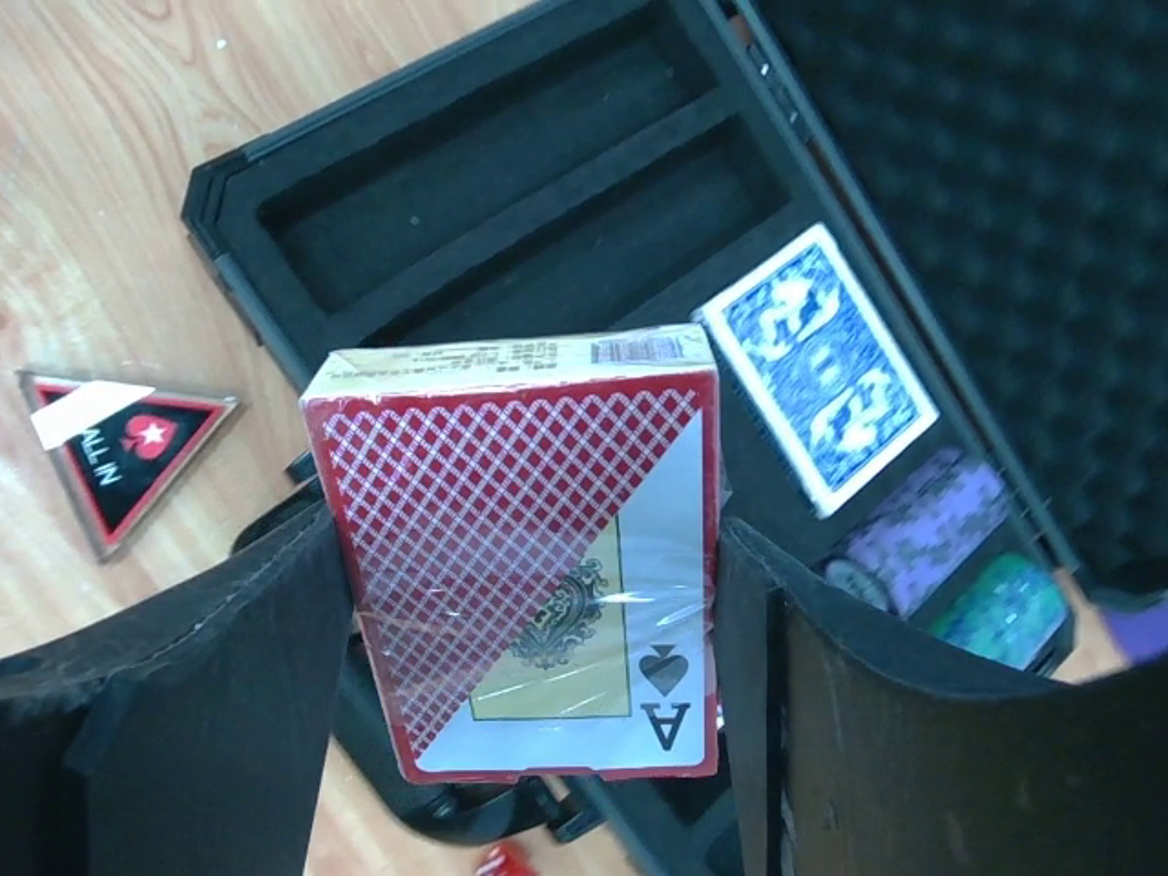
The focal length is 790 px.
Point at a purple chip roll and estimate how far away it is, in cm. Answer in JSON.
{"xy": [938, 515], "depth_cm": 29.1}
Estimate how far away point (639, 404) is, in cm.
12.1
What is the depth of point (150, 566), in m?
0.268
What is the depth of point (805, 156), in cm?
30.3
